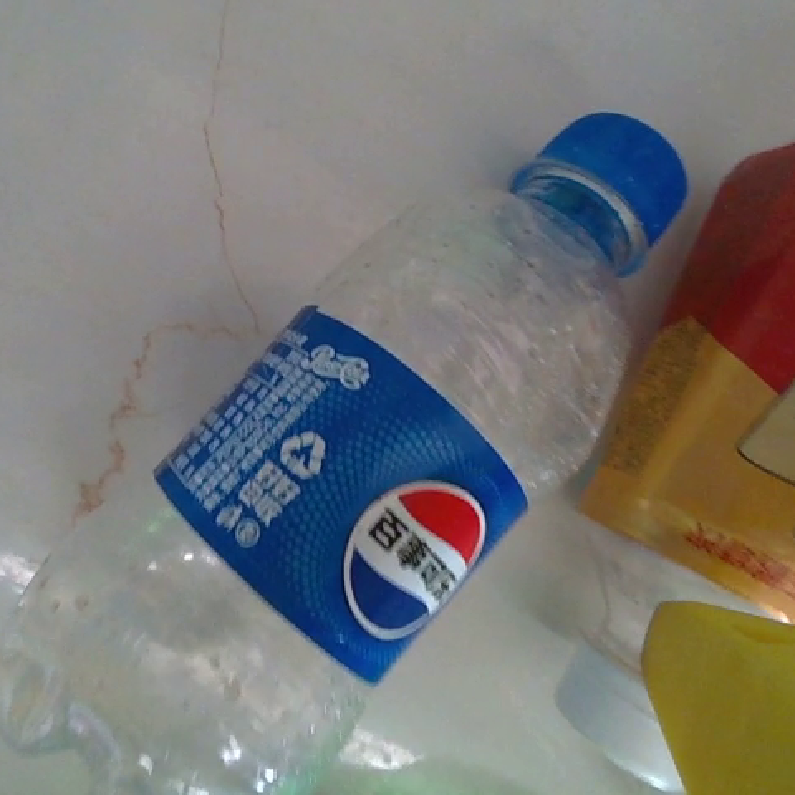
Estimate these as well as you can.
Query: Looking from the gripper camera, is the blue-label bottle at pixel column 353, row 549 or the red-and-gold carton at pixel column 734, row 366 the one farther from the fingertips?
Result: red-and-gold carton
Query: What lateral direction in this image must the white cap at pixel column 602, row 717 travel to become aligned with the gripper?
Result: left
Query: Judging by the image, which way, down or up, should the red-and-gold carton at pixel column 734, row 366 go to reach the white cap at pixel column 602, row 717?
Result: down
